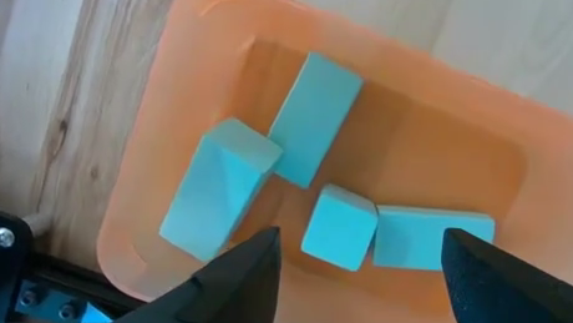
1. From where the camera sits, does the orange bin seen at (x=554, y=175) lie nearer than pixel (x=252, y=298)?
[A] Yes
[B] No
B
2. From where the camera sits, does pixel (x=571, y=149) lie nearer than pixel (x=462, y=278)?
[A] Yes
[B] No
B
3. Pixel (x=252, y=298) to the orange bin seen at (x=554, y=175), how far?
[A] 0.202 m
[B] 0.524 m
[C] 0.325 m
A
